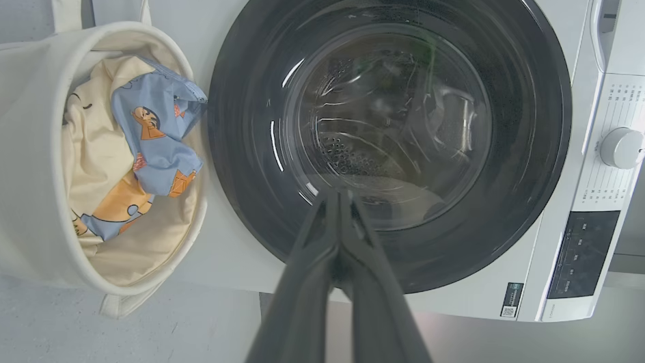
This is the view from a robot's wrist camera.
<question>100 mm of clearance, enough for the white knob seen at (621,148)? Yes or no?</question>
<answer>yes</answer>
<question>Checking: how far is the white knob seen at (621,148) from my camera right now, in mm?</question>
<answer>I'd say 448 mm.</answer>
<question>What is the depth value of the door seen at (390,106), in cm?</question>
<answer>Approximately 51.3 cm.</answer>
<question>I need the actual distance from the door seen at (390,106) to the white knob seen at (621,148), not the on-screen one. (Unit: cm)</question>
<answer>Roughly 31.9 cm.</answer>
